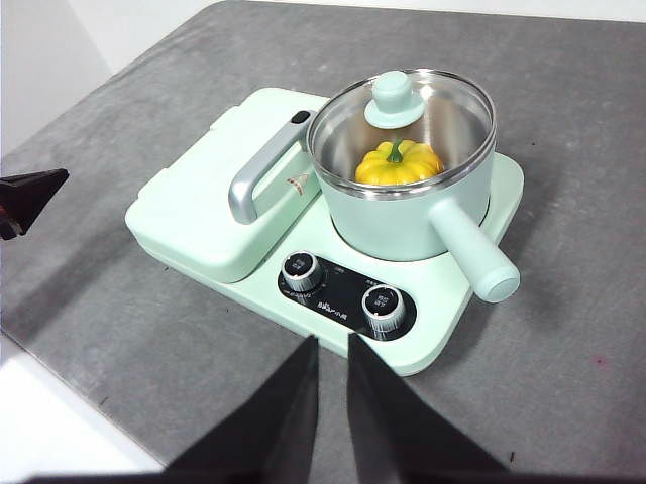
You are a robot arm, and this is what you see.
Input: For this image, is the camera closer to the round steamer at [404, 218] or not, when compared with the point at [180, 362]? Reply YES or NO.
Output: YES
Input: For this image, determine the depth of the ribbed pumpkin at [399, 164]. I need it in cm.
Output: 41 centimetres
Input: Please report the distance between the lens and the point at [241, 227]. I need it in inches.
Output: 17 inches
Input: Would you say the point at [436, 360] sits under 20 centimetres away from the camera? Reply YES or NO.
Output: NO
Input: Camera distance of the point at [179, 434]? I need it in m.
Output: 0.40 metres
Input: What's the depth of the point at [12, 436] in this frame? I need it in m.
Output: 0.44 metres
